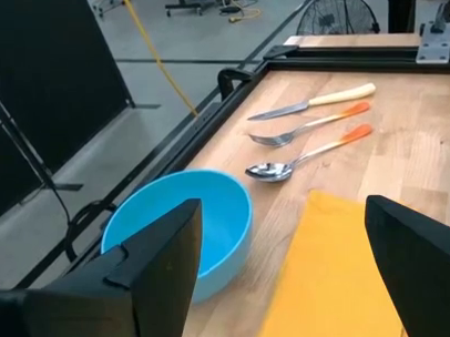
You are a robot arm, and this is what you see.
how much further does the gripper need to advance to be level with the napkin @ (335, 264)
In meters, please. 0.191 m.
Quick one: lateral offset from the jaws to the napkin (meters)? 0.074 m to the right.
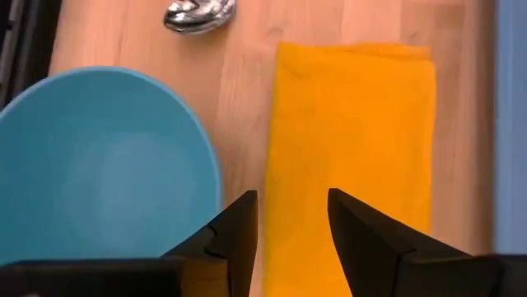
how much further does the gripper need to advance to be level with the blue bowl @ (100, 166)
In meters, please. 0.083 m.
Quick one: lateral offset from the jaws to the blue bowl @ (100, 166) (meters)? 0.133 m to the left.
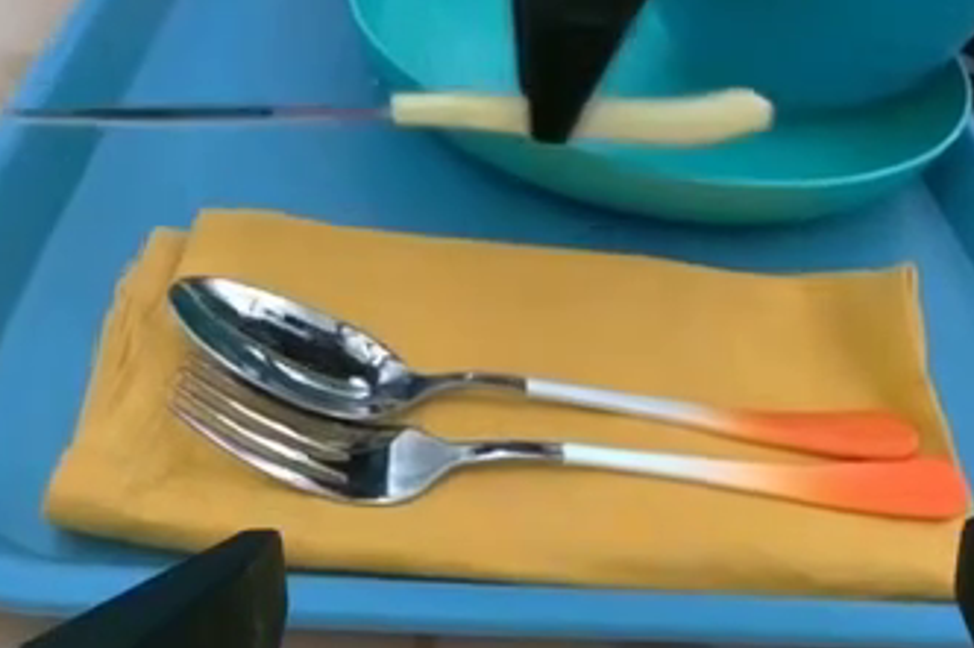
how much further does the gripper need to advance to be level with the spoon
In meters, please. 0.141 m.
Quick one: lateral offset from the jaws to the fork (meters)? 0.070 m to the left.
